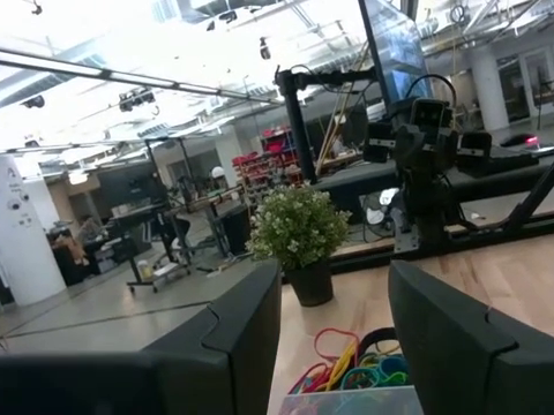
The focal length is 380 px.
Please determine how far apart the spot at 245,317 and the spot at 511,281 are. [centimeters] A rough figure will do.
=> 43
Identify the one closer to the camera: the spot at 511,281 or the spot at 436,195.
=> spot at 511,281
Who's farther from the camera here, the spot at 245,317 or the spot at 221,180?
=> spot at 221,180
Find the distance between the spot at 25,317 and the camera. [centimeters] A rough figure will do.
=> 386
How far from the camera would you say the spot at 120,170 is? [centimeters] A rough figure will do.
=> 435
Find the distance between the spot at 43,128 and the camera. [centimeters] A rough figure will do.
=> 452
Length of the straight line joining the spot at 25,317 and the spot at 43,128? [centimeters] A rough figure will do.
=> 214
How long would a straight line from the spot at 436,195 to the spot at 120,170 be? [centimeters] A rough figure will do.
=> 424
